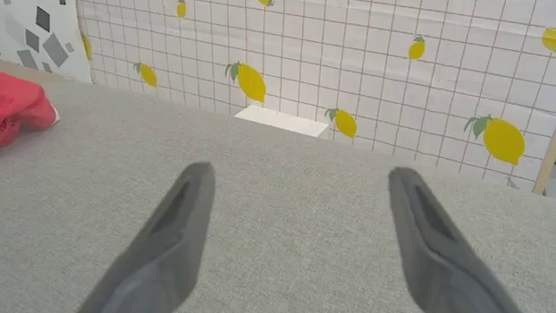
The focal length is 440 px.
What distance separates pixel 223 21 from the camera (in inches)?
42.01

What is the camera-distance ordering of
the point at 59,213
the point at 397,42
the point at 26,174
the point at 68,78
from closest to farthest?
the point at 59,213 < the point at 26,174 < the point at 397,42 < the point at 68,78

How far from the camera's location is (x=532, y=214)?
38.6 centimetres

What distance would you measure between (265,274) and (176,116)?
0.934ft

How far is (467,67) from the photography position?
0.851 metres

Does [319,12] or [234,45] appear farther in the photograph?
[234,45]

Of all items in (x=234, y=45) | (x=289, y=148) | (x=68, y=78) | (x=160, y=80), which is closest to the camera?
(x=289, y=148)

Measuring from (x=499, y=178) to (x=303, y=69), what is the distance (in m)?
0.483

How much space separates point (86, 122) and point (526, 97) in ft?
2.496

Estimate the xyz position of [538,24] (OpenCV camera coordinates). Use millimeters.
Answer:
(464, -235, 764)

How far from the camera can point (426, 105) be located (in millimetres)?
921

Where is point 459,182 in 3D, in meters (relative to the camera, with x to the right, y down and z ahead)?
(0.178, 0.026, 0.431)

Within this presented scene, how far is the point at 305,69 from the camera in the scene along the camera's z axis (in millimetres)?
1022

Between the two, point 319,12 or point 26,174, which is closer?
point 26,174

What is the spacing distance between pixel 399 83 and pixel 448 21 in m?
0.158

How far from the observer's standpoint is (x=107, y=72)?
4.376 ft

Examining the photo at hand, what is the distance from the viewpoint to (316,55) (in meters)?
0.994

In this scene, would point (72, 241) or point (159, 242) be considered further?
point (72, 241)

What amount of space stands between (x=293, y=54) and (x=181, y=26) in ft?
1.063

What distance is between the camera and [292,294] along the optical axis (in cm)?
29.0

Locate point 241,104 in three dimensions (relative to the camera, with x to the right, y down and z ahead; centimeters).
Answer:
(-9.2, -13.6, 114.7)

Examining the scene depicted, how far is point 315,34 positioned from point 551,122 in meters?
0.501

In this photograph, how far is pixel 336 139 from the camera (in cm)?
105.4
